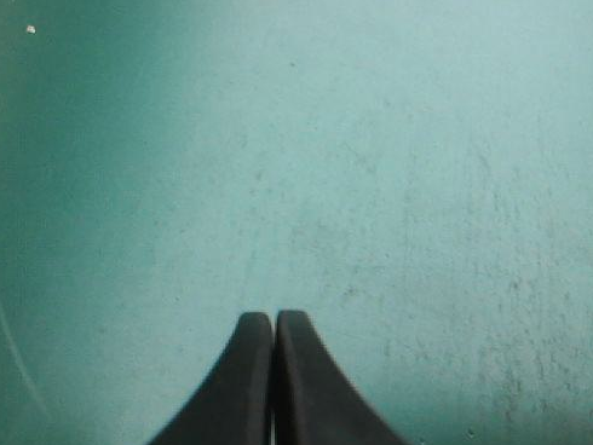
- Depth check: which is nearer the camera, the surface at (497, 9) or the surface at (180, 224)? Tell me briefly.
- It's the surface at (180, 224).
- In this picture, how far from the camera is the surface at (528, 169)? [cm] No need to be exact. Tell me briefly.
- I'd say 41 cm.
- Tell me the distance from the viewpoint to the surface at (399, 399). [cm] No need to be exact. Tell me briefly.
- I'd estimate 30 cm.
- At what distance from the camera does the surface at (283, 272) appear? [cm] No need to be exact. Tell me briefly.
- About 30 cm from the camera.
